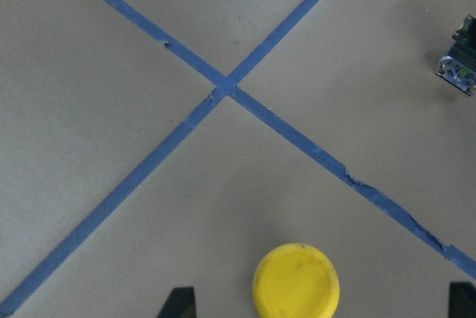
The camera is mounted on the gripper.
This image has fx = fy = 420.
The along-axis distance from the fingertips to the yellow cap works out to 2.0 cm.
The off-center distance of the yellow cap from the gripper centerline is 0.9 cm left.
